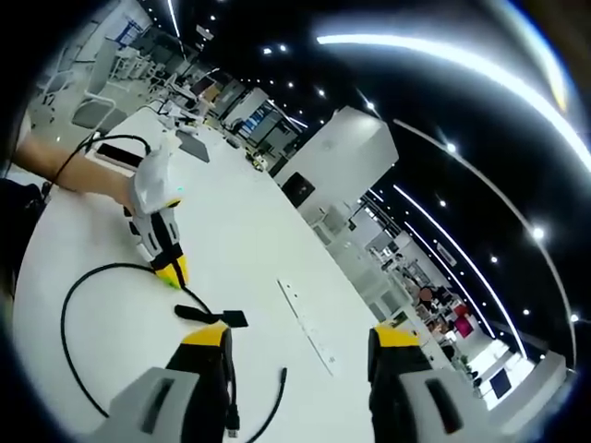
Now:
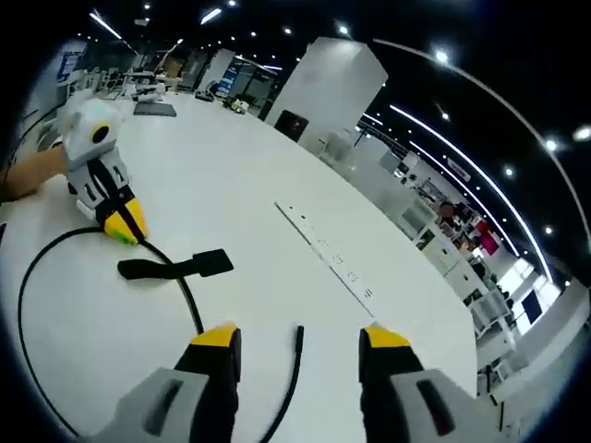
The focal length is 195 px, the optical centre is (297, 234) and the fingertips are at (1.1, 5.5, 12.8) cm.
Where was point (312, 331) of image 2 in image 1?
[291, 374]
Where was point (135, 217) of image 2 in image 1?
[182, 269]
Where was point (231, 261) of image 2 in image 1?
[246, 320]
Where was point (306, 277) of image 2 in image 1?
[291, 340]
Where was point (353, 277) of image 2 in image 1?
[322, 347]
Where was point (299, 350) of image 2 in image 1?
[283, 381]
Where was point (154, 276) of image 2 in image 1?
[199, 320]
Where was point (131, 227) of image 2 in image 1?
[178, 276]
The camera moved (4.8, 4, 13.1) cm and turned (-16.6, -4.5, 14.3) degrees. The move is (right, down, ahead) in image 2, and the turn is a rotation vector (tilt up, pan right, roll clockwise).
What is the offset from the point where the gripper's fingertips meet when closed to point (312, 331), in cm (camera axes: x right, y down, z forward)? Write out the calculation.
In image 1: (291, 374)
Lens distortion: too large to triangulate
Depth by eye ≈ 21.6 cm
Right of the camera ≈ 1.9 cm
Down from the camera ≈ 11.9 cm
From the fingertips = (right, down, depth) - fingertips = (1.9, 11.9, 21.6) - (1.1, 5.5, 12.8) = (0.8, 6.4, 8.8) cm
Between the fingers? no
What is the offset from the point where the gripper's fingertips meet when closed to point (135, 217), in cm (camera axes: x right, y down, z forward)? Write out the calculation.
In image 1: (182, 269)
Lens distortion: too large to triangulate
Depth by eye ≈ 16.9 cm
Right of the camera ≈ -19.0 cm
Down from the camera ≈ -2.0 cm
From the fingertips = (right, down, depth) - fingertips = (-19.0, -2.0, 16.9) - (1.1, 5.5, 12.8) = (-20.1, -7.5, 4.1) cm
Between the fingers? no
